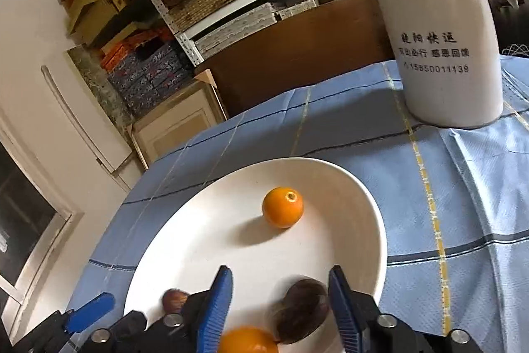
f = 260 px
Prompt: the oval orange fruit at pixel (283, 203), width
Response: 0.036 meters.

